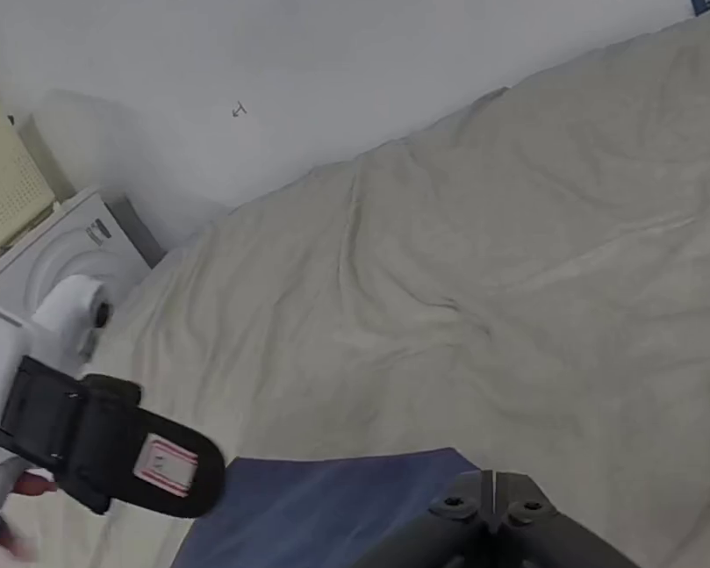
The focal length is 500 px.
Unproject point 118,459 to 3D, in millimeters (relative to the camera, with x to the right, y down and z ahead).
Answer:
(-112, 78, 209)

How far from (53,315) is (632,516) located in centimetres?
149.5

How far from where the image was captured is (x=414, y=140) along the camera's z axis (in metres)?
1.017

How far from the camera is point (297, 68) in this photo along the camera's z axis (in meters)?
1.232

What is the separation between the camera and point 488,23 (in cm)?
101.1

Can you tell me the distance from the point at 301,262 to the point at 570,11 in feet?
2.665

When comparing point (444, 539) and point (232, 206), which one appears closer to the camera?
point (444, 539)

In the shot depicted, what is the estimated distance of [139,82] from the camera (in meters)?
1.417

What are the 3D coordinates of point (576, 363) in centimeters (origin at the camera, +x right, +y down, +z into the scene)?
(14.6, 5.6, 30.9)

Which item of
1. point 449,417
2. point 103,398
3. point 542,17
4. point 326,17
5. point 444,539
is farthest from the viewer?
point 326,17

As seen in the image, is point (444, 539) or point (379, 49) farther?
point (379, 49)

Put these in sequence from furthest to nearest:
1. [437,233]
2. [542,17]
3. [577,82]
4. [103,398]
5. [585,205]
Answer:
[542,17] → [577,82] → [437,233] → [585,205] → [103,398]

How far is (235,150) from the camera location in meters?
1.440

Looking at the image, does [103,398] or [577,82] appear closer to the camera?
[103,398]

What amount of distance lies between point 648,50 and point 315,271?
27.85 inches

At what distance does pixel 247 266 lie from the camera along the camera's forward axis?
2.945 ft

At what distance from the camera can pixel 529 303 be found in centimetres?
38.4

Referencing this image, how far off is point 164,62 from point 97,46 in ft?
0.963

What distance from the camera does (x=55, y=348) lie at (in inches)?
50.30

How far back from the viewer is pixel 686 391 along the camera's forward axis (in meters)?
0.238

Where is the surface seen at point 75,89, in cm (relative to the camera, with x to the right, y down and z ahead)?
(-101.2, -63.1, 151.6)

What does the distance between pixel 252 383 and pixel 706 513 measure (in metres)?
0.455

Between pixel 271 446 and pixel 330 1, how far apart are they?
1.058 m
